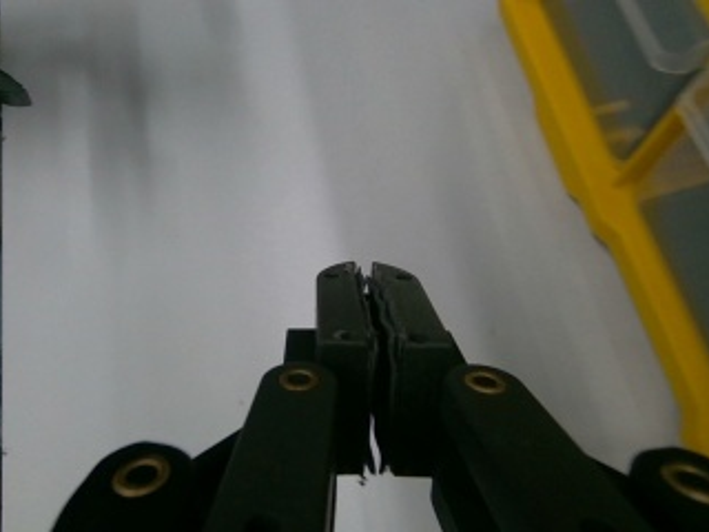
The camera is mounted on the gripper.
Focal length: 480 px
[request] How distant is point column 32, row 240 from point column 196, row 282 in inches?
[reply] roughly 4.5in
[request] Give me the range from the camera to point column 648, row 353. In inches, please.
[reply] roughly 9.0in
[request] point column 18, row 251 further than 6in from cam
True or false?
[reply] true
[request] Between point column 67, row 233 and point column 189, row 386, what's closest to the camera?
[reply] point column 189, row 386
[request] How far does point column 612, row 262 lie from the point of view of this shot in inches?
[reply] roughly 9.6in
